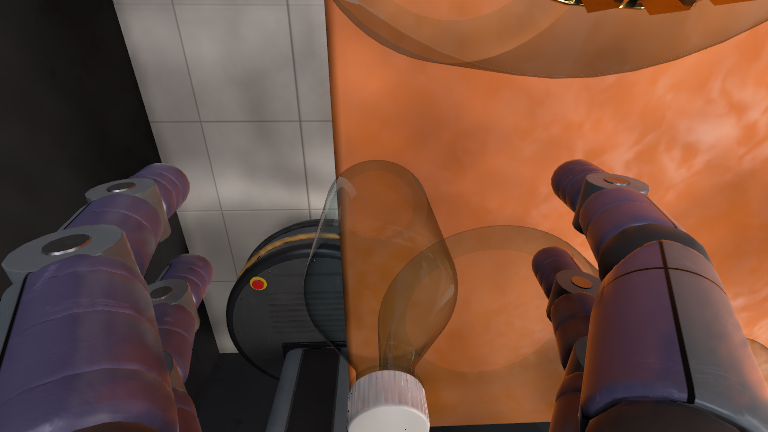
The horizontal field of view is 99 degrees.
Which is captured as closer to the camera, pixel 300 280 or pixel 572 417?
pixel 572 417

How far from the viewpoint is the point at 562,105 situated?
295 millimetres

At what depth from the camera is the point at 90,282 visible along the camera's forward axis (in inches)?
2.48

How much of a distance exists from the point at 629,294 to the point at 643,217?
0.038m

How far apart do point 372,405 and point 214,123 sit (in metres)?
1.080

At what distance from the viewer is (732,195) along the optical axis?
1.124 feet

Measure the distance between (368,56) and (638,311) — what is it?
266 millimetres

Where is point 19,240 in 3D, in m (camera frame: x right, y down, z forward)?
(-0.688, 0.046, 0.625)

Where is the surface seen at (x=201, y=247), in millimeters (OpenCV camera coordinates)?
(-661, 114, 1198)

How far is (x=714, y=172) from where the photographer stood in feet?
1.083

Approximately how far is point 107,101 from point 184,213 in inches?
16.12

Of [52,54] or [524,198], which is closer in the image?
[524,198]

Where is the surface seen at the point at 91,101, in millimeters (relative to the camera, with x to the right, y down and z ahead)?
(-700, -274, 792)

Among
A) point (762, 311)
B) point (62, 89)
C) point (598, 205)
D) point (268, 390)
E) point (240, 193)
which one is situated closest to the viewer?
point (598, 205)

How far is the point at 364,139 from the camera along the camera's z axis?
11.85 inches

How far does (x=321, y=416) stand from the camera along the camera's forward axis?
2.829 ft

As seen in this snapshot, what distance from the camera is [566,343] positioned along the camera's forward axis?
0.114 m

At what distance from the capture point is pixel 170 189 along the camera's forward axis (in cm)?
12.6

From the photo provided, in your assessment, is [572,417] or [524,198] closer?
[572,417]

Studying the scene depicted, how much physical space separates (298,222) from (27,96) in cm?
67.9

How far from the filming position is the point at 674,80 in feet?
0.950

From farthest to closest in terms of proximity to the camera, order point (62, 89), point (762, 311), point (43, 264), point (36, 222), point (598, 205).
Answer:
point (62, 89), point (36, 222), point (762, 311), point (598, 205), point (43, 264)

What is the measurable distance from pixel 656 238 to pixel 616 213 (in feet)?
0.060
